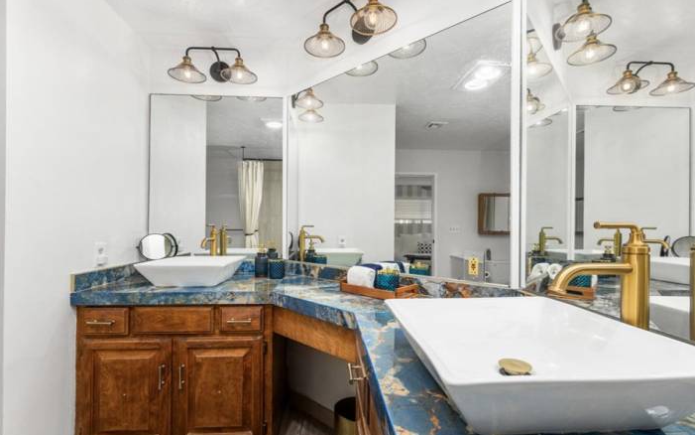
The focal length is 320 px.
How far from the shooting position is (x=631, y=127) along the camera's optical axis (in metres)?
0.90

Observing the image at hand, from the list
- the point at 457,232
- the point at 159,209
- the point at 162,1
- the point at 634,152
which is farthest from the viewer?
the point at 159,209

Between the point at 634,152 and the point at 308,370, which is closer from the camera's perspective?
the point at 634,152

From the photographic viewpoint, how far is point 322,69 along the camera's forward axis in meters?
2.11

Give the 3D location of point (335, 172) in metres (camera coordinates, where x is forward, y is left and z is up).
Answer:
(2.07, 0.08, 0.28)

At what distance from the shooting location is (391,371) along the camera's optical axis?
0.71 metres

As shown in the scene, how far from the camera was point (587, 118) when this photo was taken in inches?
41.7

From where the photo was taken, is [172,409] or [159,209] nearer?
[172,409]

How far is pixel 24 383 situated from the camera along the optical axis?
135 centimetres

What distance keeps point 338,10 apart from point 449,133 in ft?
3.25

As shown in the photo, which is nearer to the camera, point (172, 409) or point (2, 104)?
point (2, 104)

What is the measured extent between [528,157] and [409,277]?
0.76 m

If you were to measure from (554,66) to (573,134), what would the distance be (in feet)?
0.99

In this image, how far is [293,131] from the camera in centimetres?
226

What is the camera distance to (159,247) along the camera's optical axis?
2.20m

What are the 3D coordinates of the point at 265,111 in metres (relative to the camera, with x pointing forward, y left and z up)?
(2.30, 0.58, 0.74)

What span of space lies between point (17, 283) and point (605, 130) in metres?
2.24

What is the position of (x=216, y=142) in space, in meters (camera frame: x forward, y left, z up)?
(2.30, 0.93, 0.53)

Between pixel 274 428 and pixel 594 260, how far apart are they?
1688 mm

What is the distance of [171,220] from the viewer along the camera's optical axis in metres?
2.29

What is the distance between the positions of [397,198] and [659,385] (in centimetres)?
138

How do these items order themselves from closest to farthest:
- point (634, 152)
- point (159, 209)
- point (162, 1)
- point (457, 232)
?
point (634, 152) → point (457, 232) → point (162, 1) → point (159, 209)

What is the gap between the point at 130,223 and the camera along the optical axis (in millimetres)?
2081
